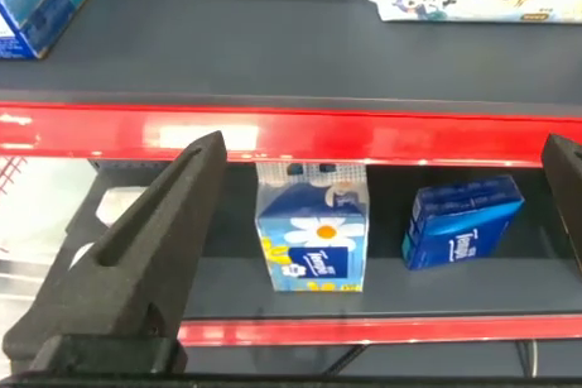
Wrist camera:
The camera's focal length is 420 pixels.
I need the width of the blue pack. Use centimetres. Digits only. 15.9
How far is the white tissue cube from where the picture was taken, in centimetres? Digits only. 54.0
